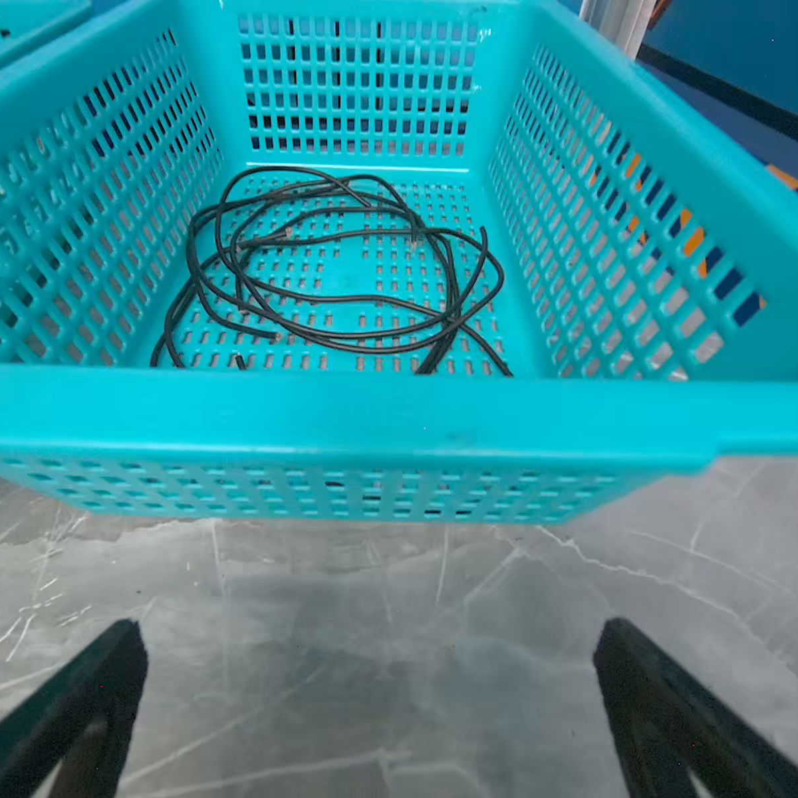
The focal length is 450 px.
The teal basket near (695, 325) closer than 9 in to the fingertips?
yes

